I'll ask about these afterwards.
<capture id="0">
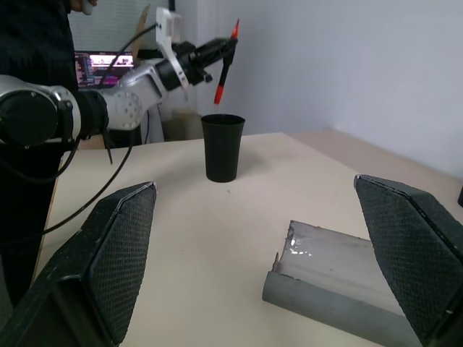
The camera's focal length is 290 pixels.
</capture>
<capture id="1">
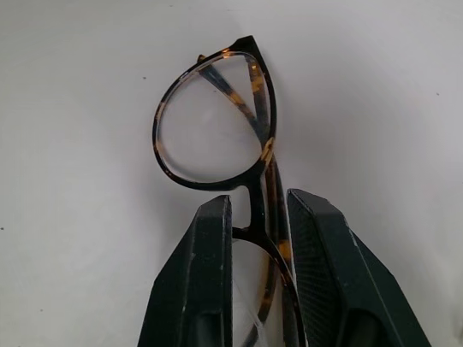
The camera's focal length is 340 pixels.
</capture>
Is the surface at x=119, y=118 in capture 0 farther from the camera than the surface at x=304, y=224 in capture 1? yes
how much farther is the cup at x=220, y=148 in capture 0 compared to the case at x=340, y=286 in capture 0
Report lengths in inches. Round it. 7
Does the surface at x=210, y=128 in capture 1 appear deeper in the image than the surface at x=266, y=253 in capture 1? yes
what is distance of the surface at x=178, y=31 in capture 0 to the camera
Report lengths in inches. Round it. 17
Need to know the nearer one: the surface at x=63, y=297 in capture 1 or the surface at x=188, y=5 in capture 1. surface at x=63, y=297 in capture 1
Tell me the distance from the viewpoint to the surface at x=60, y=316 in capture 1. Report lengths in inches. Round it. 5
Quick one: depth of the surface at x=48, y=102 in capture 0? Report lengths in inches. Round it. 12
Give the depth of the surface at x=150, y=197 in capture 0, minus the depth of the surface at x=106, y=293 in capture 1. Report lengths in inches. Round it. -1
